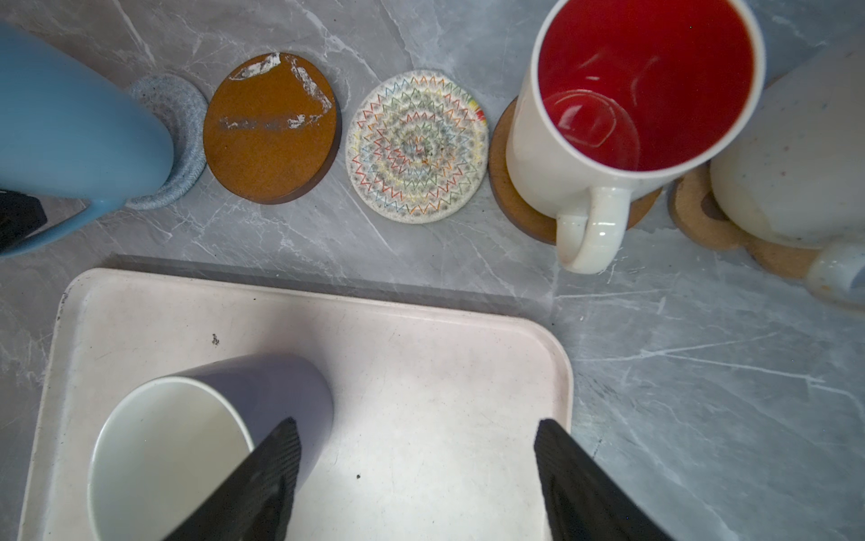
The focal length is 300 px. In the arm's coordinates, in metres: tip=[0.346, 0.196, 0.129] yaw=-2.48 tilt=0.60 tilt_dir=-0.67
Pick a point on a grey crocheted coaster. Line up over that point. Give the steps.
Grey crocheted coaster: pixel (188, 116)
Going straight down, the gripper lands at: (445, 361)
Error right in the picture ~ -0.206 m
Error up in the picture ~ 0.177 m
Picture right, in the arm's axes = (cos(yaw), sin(yaw)) = (cos(-2.48), sin(-2.48)) = (-0.789, -0.614)
Picture up, in the arm's axes = (-sin(yaw), cos(yaw)) = (0.614, -0.789)
Move = error right * picture right + error up * picture up = -0.206 * (-0.789, -0.614) + 0.177 * (0.614, -0.789) = (0.271, -0.013) m
Goal = tip + move = (0.346, 0.196) + (0.271, -0.013) = (0.617, 0.183) m
Length of the move = sqrt(0.271**2 + (-0.013)**2) = 0.271 m
Lined up before the move (within 0.02 m)? 0.271 >= 0.02, so no
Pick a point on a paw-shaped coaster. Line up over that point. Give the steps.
Paw-shaped coaster: pixel (702, 225)
Going straight down, the gripper lands at: (445, 361)
Error right in the picture ~ 0.162 m
Error up in the picture ~ 0.081 m
Picture right, in the arm's axes = (cos(yaw), sin(yaw)) = (cos(-2.48), sin(-2.48)) = (-0.789, -0.614)
Picture up, in the arm's axes = (-sin(yaw), cos(yaw)) = (0.614, -0.789)
Move = error right * picture right + error up * picture up = 0.162 * (-0.789, -0.614) + 0.081 * (0.614, -0.789) = (-0.078, -0.163) m
Goal = tip + move = (0.346, 0.196) + (-0.078, -0.163) = (0.268, 0.033) m
Length of the move = sqrt((-0.078)**2 + (-0.163)**2) = 0.181 m
Lined up before the move (within 0.02 m)? 0.181 >= 0.02, so no
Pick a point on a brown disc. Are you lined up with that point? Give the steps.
Brown disc: pixel (510, 187)
Going straight down, the gripper lands at: (445, 361)
Error right in the picture ~ 0.045 m
Error up in the picture ~ 0.107 m
Picture right, in the arm's axes = (cos(yaw), sin(yaw)) = (cos(-2.48), sin(-2.48)) = (-0.789, -0.614)
Picture up, in the arm's axes = (-sin(yaw), cos(yaw)) = (0.614, -0.789)
Move = error right * picture right + error up * picture up = 0.045 * (-0.789, -0.614) + 0.107 * (0.614, -0.789) = (0.030, -0.112) m
Goal = tip + move = (0.346, 0.196) + (0.030, -0.112) = (0.376, 0.084) m
Length of the move = sqrt(0.030**2 + (-0.112)**2) = 0.116 m
Lined up (within 0.02 m)? 0.116 >= 0.02, so no
